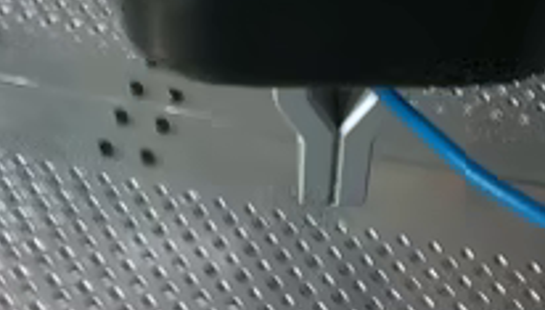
(1) depth from camera for point <1, 14>
Tell me briefly.
Solution: 637mm, roughly.
(2) What distance is point <445, 282> from the camera at? Tell me briefly.
Solution: Looks like 485mm.
(3) Which lies at a shorter distance from the camera: point <374, 221> or point <43, 64>? Tell me briefly.
Solution: Point <374, 221> sits closer.
(4) distance camera point <75, 213>
Tell me briefly.
Solution: Roughly 514mm.
